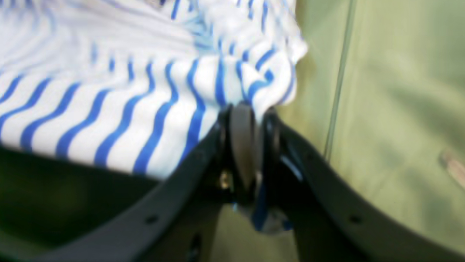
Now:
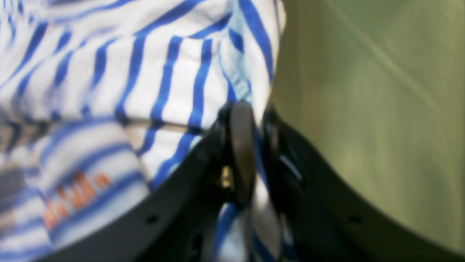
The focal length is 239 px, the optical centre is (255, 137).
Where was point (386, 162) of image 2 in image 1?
[302, 90]
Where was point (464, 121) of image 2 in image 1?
[333, 77]
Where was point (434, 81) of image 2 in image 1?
[325, 61]
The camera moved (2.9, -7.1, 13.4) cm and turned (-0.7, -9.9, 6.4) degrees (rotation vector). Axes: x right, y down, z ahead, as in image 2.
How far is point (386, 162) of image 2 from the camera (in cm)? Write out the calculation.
Same point in image 1: (302, 90)
Lens distortion: small
With the camera's turn undone = (302, 90) rotated by (0.7, 9.9, -6.4) degrees = (341, 77)
Disparity in y = 77 - 162 = -85 px
Pixels from centre = 77 - 137 = -60 px
Depth = (focal length * move down - pixels from centre * move ahead) / disparity = (239 * (-7.1) - (-60) * 13.4) / (-85) = (-1696.9 - (-804)) / (-85) = -892.9 / (-85) = 10.5 cm
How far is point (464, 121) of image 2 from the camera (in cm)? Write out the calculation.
Same point in image 1: (333, 77)
Lens distortion: small
With the camera's turn undone = (333, 77) rotated by (0.7, 9.9, -6.4) degrees = (374, 58)
Disparity in x = 374 - 464 = -90 px
Pixels from centre = 374 - 255 = 119 px
Depth = (focal length * move right - pixels from centre * move ahead) / disparity = (239 * 2.9 - 119 * 13.4) / (-90) = (693.1 - 1594.6) / (-90) = -901.5 / (-90) = 10.0 cm
